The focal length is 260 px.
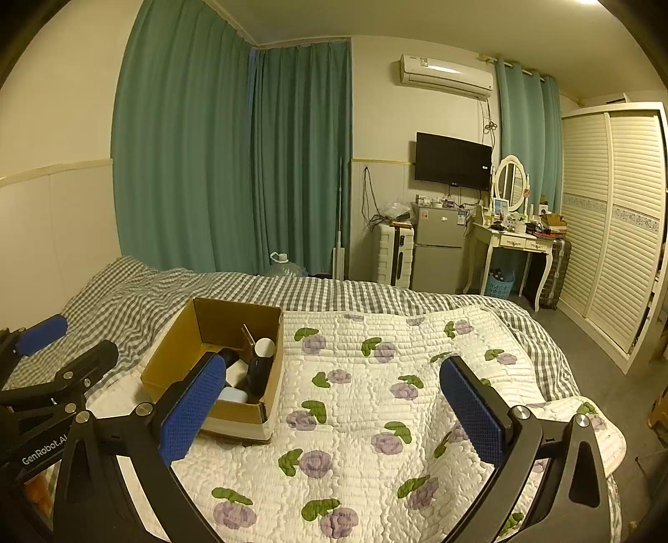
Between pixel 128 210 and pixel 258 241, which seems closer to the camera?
pixel 128 210

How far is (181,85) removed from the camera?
997mm

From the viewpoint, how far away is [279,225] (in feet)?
7.959

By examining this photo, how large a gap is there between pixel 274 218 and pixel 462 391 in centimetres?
248.9

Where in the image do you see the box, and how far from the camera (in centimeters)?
(240, 317), 46.9 centimeters

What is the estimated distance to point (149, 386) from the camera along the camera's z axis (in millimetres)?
263

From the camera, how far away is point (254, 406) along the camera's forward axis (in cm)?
27.2

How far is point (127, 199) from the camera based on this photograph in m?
0.872

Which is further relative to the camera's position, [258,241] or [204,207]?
[258,241]

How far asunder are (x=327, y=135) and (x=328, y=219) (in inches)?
31.75

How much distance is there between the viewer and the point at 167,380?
0.332 meters

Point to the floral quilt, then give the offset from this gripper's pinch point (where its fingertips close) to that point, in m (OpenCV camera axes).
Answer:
(376,418), offset (0.067, 0.184, 0.239)

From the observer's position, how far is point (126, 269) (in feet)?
2.591

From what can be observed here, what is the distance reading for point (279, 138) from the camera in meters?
2.123

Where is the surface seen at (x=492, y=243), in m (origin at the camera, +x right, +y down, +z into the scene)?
(1.255, -0.293, 1.752)

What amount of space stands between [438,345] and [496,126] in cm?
243.5

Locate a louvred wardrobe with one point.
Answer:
(618,230)

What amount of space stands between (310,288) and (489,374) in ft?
1.589

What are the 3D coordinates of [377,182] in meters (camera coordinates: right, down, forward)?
(0.384, -0.864, 2.151)

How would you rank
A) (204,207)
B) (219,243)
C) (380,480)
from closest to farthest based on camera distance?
(380,480)
(204,207)
(219,243)
